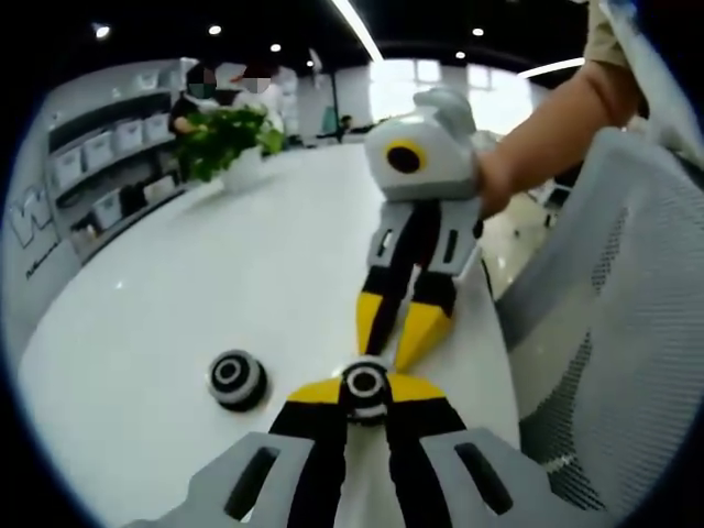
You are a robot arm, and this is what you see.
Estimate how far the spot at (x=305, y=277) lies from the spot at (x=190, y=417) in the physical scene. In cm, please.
17 cm

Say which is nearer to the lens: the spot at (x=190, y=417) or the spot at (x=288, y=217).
The spot at (x=190, y=417)

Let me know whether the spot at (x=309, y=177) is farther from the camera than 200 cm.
Nope

